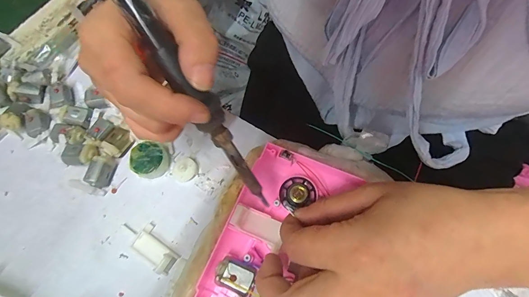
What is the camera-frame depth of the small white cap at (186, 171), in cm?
28.4
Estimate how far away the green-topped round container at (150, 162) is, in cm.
28.2
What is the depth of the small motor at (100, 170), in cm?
28.0
